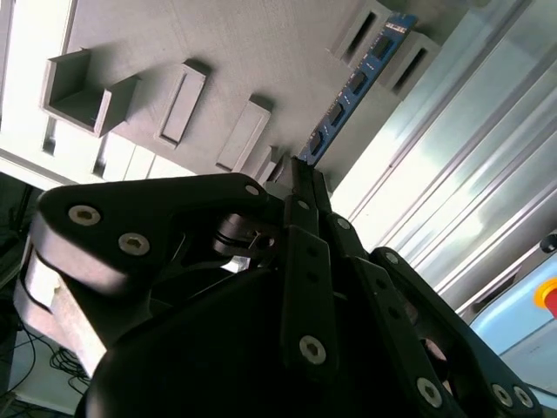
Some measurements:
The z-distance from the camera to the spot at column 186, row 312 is 68 millimetres.
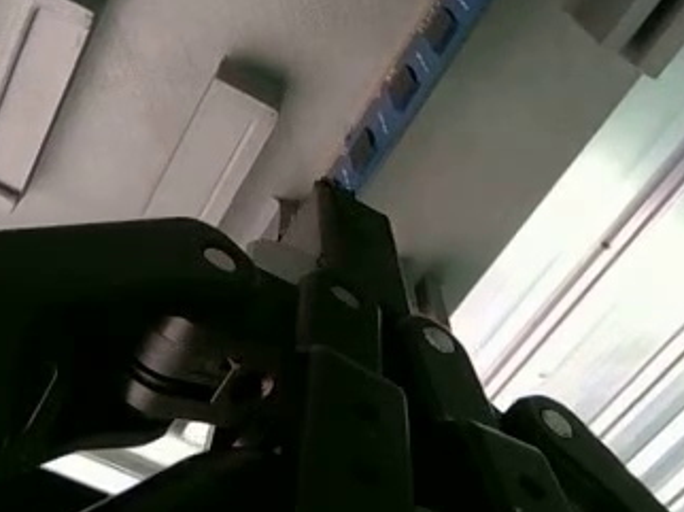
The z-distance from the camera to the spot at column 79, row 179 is 217 millimetres.
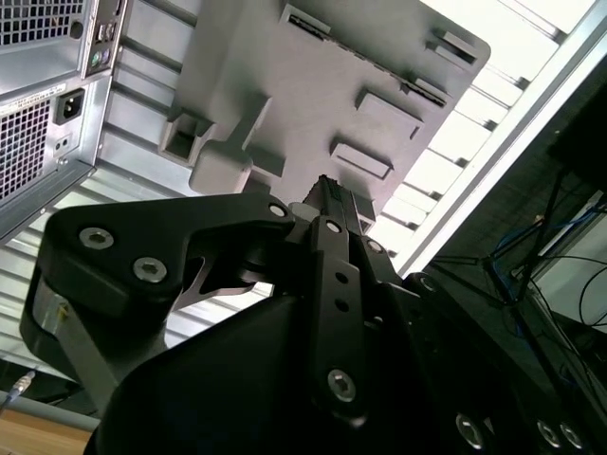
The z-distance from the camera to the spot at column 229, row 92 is 318 millimetres.
